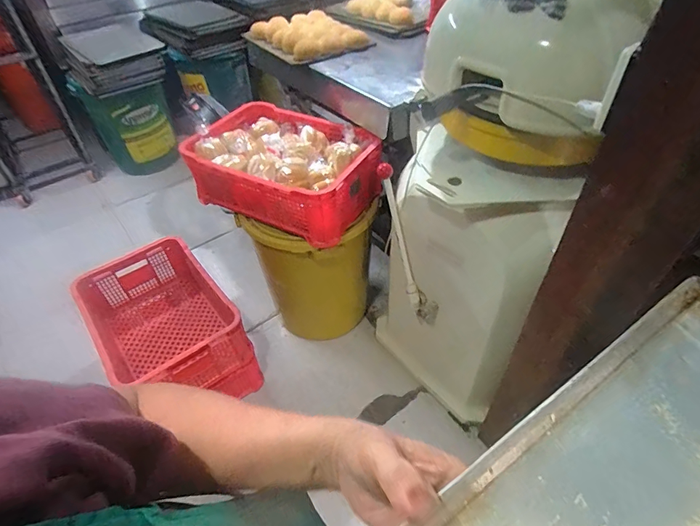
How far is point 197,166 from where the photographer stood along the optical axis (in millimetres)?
1109

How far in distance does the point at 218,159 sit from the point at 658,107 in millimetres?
967

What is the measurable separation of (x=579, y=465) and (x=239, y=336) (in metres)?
1.039

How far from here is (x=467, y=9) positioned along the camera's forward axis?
72.8 cm

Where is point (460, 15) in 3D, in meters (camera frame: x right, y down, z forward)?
(0.201, -0.449, 0.738)

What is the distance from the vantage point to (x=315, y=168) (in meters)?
1.078

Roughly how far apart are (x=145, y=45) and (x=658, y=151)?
1859 millimetres

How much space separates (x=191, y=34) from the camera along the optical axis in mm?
1876

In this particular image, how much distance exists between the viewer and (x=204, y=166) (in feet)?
3.614

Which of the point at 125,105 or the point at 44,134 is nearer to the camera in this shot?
the point at 125,105

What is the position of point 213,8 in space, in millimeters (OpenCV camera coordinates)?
(-723, -1352, 2161)

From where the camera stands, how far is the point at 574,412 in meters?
0.252

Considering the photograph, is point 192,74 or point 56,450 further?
point 192,74

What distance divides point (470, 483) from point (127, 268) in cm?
135.8

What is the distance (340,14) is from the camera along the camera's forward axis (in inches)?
56.70

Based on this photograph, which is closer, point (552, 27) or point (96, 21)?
point (552, 27)

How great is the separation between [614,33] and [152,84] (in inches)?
74.13

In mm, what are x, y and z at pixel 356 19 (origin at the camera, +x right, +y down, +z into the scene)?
(22, -883, 1478)

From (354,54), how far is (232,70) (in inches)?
45.90

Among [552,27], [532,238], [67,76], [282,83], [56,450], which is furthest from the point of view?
[67,76]

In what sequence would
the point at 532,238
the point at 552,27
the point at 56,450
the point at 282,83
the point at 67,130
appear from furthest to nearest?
the point at 67,130 → the point at 282,83 → the point at 532,238 → the point at 552,27 → the point at 56,450

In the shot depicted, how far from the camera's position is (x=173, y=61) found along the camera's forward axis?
191.6 centimetres

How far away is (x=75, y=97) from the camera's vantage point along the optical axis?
185.1cm
